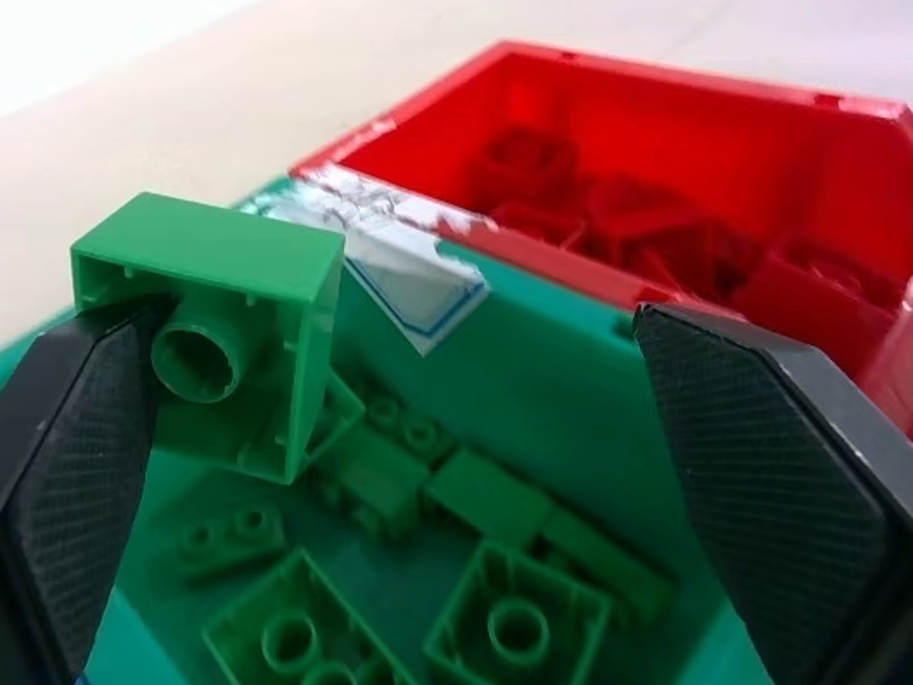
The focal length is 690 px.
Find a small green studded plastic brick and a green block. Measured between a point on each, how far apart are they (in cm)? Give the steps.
Small green studded plastic brick: pixel (234, 540), depth ≈ 18.1 cm
Green block: pixel (242, 345), depth ≈ 9.4 cm
Offset in the image plane ≈ 6.3 cm
Depth offset = 18.1 - 9.4 = 8.7 cm
Total distance = √(offset in the image plane² + depth offset²) = √(6.3² + 8.7²) = 10.7 cm
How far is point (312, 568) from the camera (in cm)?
15.9
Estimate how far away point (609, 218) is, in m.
0.222
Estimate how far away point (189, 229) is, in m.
0.101
